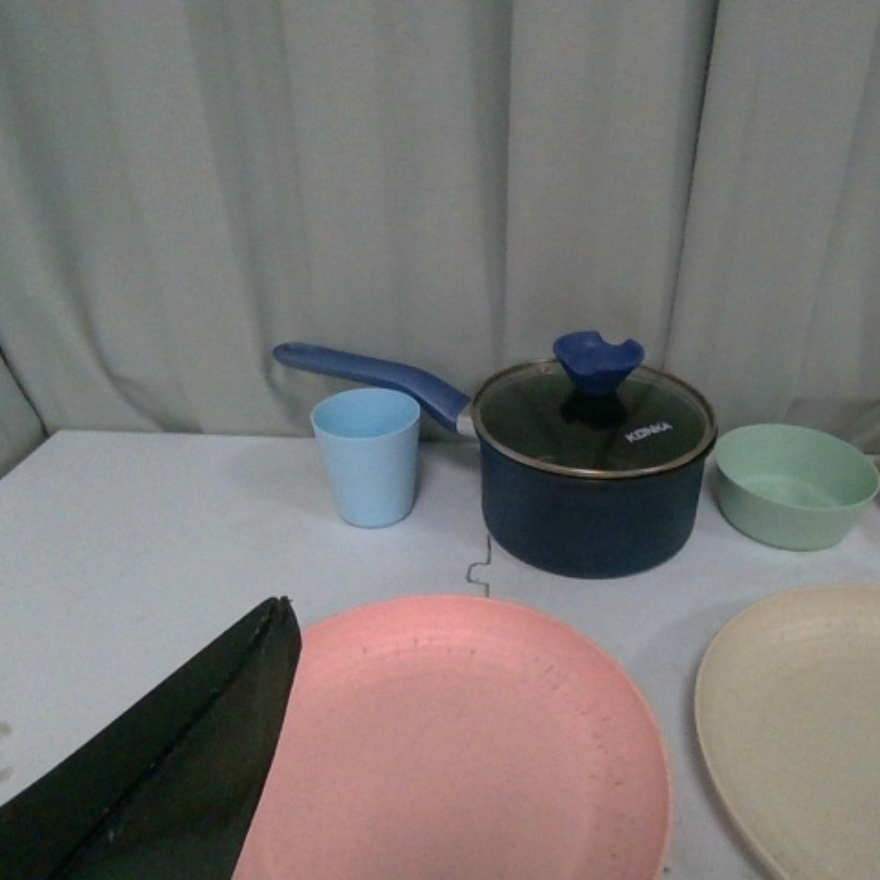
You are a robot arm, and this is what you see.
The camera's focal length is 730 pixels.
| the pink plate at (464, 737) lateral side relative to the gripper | left |
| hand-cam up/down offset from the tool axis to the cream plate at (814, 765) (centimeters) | down: 26 |
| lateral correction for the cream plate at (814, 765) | right |
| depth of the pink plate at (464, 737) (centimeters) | 39 |
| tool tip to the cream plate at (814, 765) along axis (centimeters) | 17 |
